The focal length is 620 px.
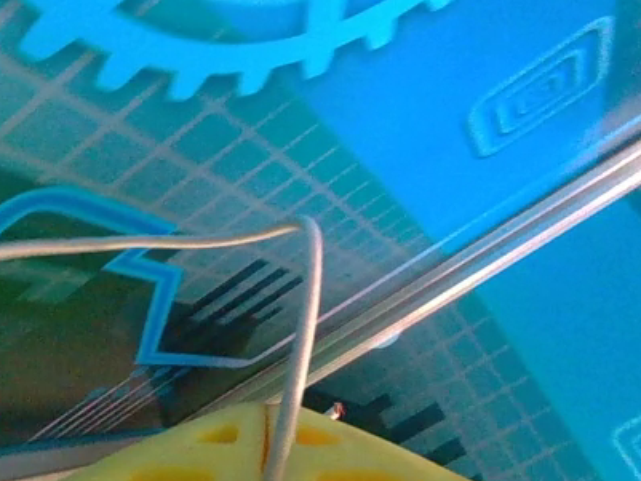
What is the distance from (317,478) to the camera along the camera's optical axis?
7.2cm

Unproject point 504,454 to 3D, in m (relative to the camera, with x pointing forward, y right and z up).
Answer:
(0.712, 0.199, -0.233)

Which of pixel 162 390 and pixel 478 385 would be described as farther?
pixel 478 385

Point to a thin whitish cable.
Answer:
(304, 326)

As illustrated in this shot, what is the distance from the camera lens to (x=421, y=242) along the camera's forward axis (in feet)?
2.120

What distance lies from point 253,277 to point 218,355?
0.170 meters

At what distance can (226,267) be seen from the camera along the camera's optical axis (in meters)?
0.462

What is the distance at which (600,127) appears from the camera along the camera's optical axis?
0.605 metres

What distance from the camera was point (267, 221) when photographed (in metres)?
0.428

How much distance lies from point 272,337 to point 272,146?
375 mm

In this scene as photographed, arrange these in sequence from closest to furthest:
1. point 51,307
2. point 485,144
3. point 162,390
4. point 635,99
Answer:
point 51,307 → point 485,144 → point 635,99 → point 162,390

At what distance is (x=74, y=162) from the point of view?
270 millimetres

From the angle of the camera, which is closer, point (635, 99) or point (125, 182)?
point (125, 182)

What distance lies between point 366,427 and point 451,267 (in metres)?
0.218

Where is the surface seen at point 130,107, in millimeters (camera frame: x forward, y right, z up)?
(259, -82, 57)

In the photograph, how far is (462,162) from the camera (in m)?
0.517

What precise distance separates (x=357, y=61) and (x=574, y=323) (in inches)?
19.68

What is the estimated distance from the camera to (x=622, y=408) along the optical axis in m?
0.681
